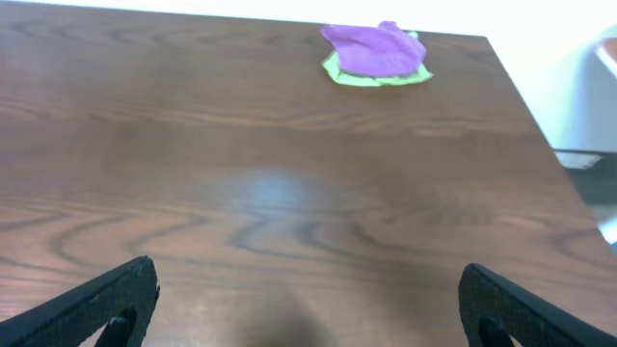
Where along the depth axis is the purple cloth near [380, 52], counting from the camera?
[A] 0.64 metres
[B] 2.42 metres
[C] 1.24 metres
A
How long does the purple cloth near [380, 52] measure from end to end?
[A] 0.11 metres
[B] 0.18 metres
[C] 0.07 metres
B
